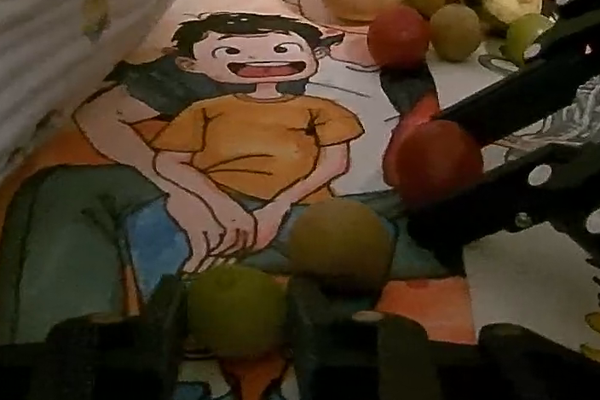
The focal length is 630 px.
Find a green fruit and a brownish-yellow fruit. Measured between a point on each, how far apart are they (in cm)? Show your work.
Green fruit: pixel (234, 308), depth ≈ 14.3 cm
Brownish-yellow fruit: pixel (341, 242), depth ≈ 15.9 cm
Difference in the image plane ≈ 3.0 cm
Depth difference = 15.9 − 14.3 = 1.6 cm
Distance = √(difference in the image plane² + depth difference²) = √(3.0² + 1.6²) = 3.4 cm
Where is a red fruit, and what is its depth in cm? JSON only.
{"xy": [435, 154], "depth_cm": 18.7}
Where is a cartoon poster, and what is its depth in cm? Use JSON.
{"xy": [256, 144], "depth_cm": 23.3}
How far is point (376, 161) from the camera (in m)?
0.224
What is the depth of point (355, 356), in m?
0.101
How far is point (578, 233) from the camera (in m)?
0.132
